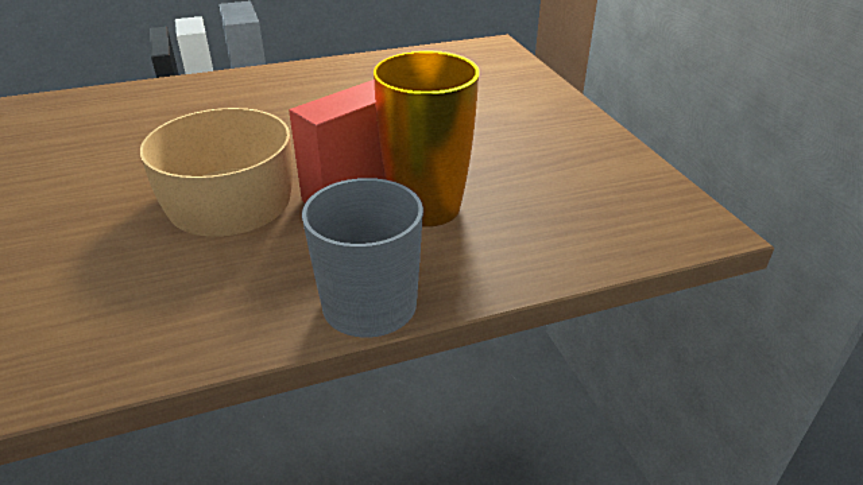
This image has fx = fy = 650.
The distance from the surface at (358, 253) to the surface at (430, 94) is 169 millimeters.
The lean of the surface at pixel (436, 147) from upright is 3 degrees.
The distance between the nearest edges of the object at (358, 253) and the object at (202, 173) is 111 millimeters.
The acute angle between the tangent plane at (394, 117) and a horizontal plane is 88 degrees.
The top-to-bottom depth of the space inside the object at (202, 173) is 71 millimeters.
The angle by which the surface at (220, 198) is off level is 87 degrees.
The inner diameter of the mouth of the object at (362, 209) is 88 millimeters.
